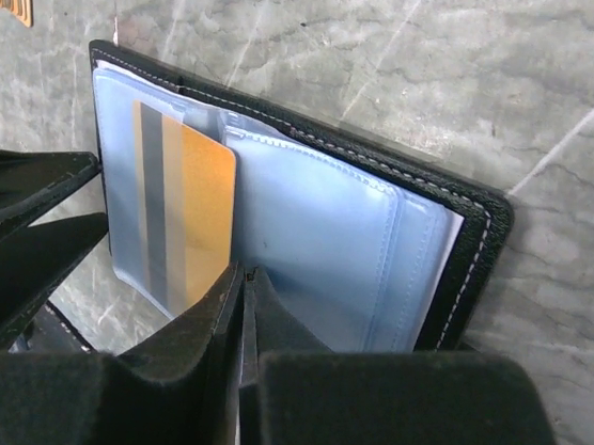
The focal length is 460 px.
- closer one (pixel column 190, row 241, pixel column 99, row 184): pixel column 190, row 241
- range to pixel column 372, row 212: 11.5 cm
- estimated depth of pixel column 527, row 358: 10.9 cm
- pixel column 395, row 78 → pixel column 454, row 79 length: 1.3 cm
- pixel column 567, row 148 z distance from camera: 8.9 cm
